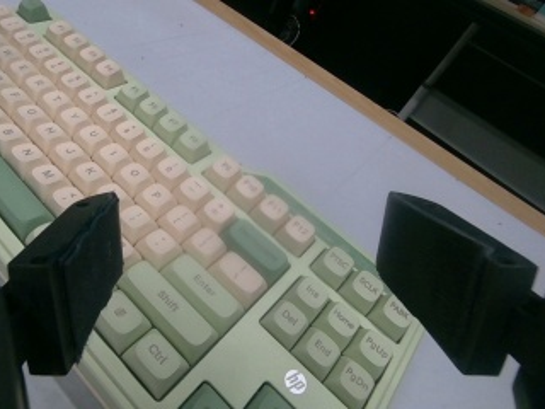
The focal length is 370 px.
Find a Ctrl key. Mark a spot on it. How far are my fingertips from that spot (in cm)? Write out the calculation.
Where the fingertips would meet: at (249, 233), depth ~ 11.2 cm
Ctrl key: at (154, 362), depth ~ 14.5 cm
Forward = object depth - fingertip depth = 14.5 - 11.2 = 3.3 cm
Right of the fingertips ~ -3.5 cm
Down from the fingertips ~ 5.3 cm
Distance = sqrt(forward**2 + right**2 + down**2) = sqrt(3.3**2 + (-3.5)**2 + 5.3**2) = 7.2 cm
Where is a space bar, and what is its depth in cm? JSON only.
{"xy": [24, 213], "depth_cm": 17.2}
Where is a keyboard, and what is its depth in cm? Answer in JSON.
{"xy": [254, 319], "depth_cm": 17.4}
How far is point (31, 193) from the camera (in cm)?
18.2
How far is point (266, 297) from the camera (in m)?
0.183
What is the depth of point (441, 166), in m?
0.417
